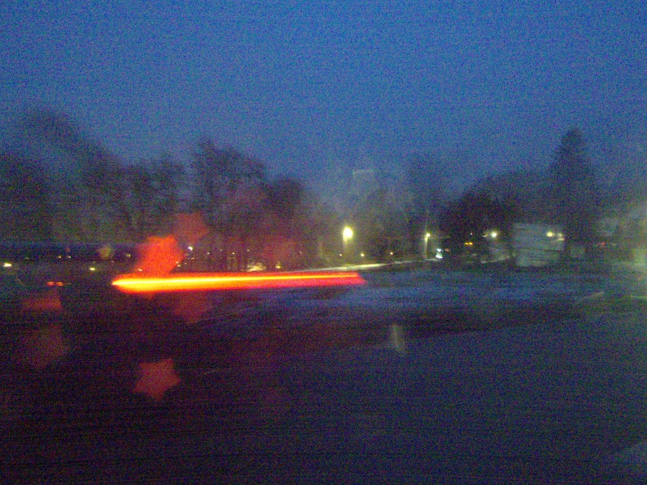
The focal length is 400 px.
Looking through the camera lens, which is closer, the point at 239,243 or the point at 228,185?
the point at 239,243

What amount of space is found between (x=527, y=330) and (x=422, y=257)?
37.9 meters

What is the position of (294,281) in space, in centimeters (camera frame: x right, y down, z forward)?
(-27, 36, 389)

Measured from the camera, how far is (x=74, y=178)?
46759 millimetres

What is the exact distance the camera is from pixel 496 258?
47.6m

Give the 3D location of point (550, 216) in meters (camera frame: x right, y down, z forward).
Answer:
(17.96, -2.00, 30.88)

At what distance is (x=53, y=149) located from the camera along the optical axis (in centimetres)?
4616

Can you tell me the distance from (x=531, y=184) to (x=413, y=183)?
18.7m

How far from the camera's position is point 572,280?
16.0 meters

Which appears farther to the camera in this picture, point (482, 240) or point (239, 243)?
point (482, 240)

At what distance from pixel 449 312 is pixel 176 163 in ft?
174

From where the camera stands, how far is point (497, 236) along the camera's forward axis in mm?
45984

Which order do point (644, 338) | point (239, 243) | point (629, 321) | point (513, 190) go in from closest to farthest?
point (239, 243), point (644, 338), point (629, 321), point (513, 190)

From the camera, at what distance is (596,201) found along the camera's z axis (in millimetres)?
59119

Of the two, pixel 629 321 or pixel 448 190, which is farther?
pixel 448 190

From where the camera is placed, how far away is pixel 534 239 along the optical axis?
32879 millimetres

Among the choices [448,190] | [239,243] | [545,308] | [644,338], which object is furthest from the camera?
[448,190]

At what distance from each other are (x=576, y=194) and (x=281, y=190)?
1854 inches

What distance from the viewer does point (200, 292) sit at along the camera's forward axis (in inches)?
112

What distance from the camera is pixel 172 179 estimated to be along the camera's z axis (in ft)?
176

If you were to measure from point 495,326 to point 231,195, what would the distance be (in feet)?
187

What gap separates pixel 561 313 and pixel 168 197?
5554 cm

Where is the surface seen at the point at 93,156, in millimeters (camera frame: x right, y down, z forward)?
(-28182, -10167, 50872)
